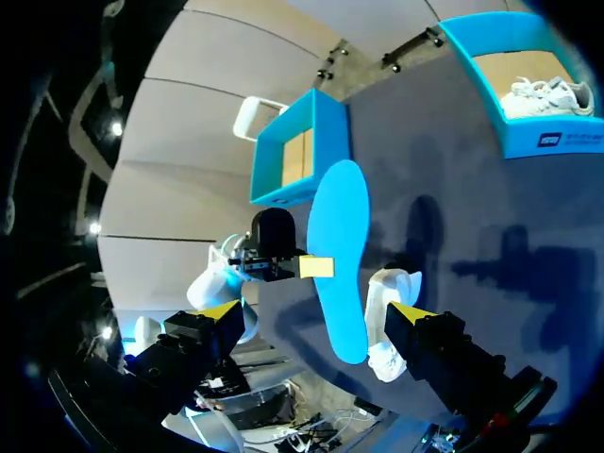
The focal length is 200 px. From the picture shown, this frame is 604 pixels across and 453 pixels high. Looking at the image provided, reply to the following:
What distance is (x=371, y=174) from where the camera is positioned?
0.491 meters

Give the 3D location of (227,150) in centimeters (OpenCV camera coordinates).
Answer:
(-85.7, -80.2, 170.1)

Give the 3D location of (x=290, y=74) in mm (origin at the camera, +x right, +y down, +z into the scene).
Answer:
(-270, -1701, 1628)

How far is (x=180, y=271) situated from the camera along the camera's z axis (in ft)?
4.537

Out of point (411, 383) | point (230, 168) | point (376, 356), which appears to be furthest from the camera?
point (230, 168)

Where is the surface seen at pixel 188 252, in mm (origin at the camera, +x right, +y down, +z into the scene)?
(-1027, 164, 1367)

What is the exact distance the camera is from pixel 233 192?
1.767 m

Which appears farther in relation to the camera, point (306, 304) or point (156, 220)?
point (156, 220)

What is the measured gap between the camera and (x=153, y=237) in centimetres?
114.2

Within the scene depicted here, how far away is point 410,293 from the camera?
355 millimetres

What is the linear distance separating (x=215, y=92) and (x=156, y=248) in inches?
58.82

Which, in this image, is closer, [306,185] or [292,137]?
[306,185]

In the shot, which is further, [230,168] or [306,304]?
[230,168]

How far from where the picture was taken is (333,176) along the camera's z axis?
0.807 feet

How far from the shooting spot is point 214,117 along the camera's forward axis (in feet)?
4.858

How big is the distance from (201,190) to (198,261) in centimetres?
63.6

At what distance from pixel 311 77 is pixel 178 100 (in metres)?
1.462

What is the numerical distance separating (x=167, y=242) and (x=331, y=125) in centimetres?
143.7

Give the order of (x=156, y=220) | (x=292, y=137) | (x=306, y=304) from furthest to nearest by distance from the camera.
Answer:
1. (x=156, y=220)
2. (x=292, y=137)
3. (x=306, y=304)

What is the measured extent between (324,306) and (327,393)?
2.031 meters

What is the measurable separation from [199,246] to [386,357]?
1.540m

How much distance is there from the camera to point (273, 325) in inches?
32.91

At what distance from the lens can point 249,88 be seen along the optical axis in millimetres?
1512
